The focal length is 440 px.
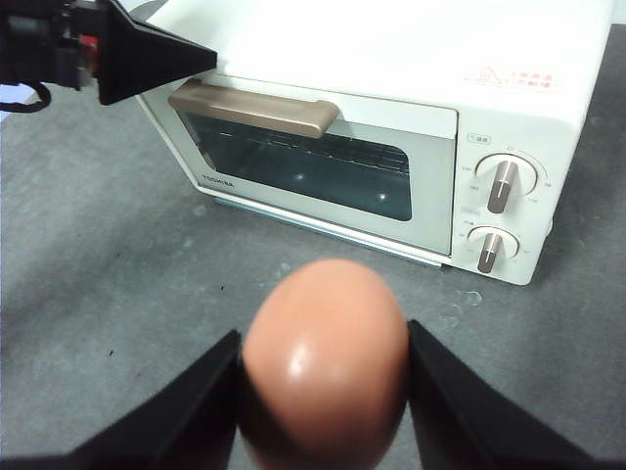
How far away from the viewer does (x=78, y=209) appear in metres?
0.575

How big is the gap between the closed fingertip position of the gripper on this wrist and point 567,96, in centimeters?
20.3

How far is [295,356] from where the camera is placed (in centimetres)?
9.1

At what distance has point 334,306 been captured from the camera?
0.321 feet

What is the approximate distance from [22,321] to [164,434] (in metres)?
0.512

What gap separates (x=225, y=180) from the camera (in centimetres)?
47.3

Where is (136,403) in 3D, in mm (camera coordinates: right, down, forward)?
(-167, 154, 401)

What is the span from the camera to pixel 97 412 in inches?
15.88

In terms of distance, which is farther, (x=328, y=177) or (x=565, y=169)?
(x=328, y=177)

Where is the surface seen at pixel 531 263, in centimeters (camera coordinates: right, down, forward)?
(16.1, 2.3, 33.8)

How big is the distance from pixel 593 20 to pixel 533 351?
0.244 m

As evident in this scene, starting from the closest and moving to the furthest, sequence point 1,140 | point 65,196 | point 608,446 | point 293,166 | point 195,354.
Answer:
1. point 608,446
2. point 195,354
3. point 293,166
4. point 65,196
5. point 1,140

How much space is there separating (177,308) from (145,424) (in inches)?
15.74

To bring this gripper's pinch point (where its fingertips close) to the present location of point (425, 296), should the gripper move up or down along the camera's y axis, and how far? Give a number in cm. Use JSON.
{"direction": "down", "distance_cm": 2.8}

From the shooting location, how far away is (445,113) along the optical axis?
263 mm

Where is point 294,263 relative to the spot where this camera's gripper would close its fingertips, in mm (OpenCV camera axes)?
(-28, 2, 336)

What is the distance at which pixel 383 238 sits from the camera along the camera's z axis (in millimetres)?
415

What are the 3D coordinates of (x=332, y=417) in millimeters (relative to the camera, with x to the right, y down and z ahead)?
(2, 36, 87)

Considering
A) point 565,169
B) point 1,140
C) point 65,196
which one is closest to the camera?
point 565,169

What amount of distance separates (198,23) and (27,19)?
143 mm

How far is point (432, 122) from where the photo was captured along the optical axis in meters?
0.273

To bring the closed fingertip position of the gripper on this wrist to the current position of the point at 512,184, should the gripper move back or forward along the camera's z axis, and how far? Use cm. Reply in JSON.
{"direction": "forward", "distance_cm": 14.3}

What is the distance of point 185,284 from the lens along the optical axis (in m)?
0.470

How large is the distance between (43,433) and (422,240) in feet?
1.261

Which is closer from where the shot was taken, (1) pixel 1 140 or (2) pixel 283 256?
(2) pixel 283 256

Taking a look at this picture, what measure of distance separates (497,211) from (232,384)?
229mm
